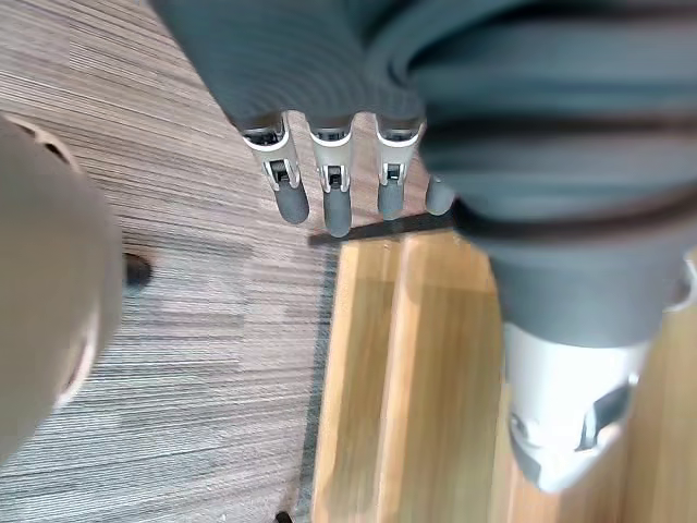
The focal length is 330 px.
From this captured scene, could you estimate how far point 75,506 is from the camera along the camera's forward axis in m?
0.448

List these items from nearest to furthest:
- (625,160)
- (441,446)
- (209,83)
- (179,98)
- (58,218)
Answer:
1. (625,160)
2. (209,83)
3. (58,218)
4. (441,446)
5. (179,98)

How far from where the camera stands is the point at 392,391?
39.8 cm

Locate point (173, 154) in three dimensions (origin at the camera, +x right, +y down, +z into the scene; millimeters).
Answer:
(-280, -178, 500)

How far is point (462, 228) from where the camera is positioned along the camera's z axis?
0.069 metres

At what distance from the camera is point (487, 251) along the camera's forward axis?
6.5 centimetres

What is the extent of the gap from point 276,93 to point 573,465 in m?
0.126

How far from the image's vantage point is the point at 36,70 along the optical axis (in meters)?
0.417

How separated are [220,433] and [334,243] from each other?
1.206ft

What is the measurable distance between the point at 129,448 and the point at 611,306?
24.50 inches

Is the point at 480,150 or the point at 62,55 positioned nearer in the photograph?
the point at 480,150

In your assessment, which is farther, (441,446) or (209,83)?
(441,446)

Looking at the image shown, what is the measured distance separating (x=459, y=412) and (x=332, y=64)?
0.414 m

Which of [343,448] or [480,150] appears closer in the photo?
[480,150]

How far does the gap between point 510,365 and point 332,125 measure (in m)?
0.091

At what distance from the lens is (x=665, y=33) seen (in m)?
0.038

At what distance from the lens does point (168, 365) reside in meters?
0.503

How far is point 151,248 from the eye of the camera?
0.488 meters

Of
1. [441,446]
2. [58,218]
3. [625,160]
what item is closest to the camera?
[625,160]

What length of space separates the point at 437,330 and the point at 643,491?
27.0cm

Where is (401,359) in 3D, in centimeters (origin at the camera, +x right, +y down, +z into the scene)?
(5.3, 10.6, 39.4)

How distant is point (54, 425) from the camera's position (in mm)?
435

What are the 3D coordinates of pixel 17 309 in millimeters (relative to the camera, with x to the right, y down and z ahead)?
(-135, 15, 129)
